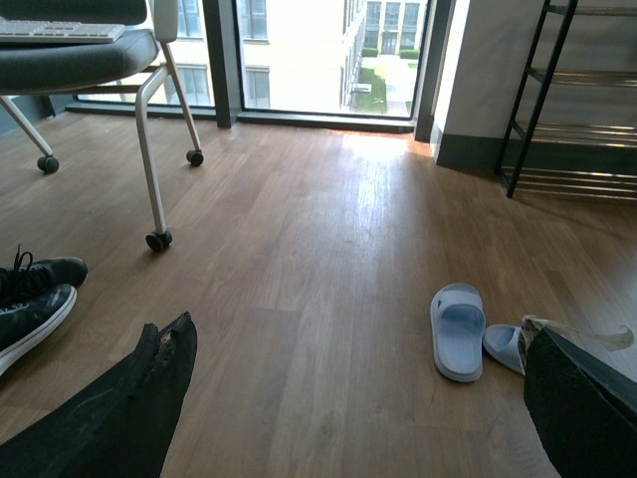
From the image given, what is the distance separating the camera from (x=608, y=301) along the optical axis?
2.758ft

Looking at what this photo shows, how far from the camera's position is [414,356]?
717mm

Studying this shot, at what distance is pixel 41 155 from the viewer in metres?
1.445

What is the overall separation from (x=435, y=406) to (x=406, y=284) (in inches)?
11.52

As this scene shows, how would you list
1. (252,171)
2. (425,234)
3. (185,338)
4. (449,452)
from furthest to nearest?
(252,171)
(425,234)
(449,452)
(185,338)

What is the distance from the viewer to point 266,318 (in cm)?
77.6

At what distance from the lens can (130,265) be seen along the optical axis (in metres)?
0.901

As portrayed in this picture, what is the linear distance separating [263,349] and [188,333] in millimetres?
649

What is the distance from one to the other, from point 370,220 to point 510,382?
0.553 m

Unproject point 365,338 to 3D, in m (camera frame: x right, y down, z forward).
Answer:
(0.089, 0.175, 0.745)

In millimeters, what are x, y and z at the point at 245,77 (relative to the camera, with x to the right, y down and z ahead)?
(-355, -815, 1925)

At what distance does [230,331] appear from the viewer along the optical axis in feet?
2.441

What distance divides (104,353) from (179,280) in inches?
8.44

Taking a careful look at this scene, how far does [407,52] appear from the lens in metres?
1.783

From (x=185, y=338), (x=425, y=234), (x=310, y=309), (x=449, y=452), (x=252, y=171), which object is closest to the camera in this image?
(x=185, y=338)

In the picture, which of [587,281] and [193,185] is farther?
[193,185]

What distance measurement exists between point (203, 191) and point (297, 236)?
387 mm

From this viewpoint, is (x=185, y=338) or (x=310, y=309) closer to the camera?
(x=185, y=338)

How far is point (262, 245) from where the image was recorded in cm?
97.9

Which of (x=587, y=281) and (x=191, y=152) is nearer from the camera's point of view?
(x=587, y=281)

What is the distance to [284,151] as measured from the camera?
1.530 m

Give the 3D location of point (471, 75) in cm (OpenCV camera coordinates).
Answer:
(50.2, -55.6, 129.5)

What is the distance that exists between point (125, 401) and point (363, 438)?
59.2 centimetres
